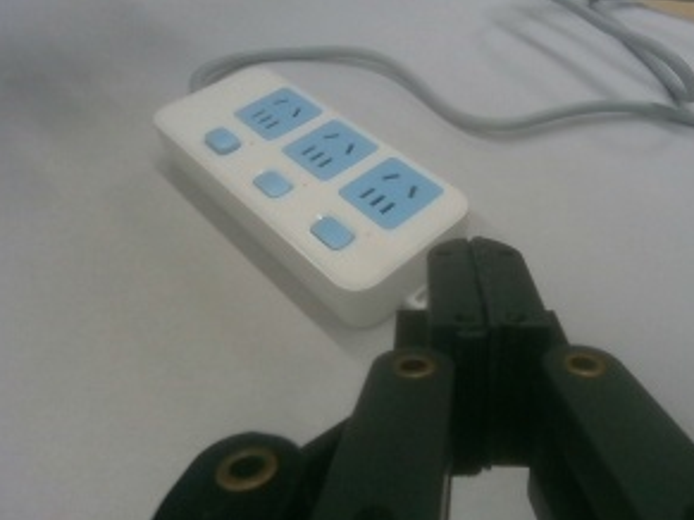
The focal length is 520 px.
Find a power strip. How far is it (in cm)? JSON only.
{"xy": [335, 201], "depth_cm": 22.4}
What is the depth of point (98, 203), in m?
0.265
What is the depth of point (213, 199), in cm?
25.7
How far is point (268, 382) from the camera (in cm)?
20.2
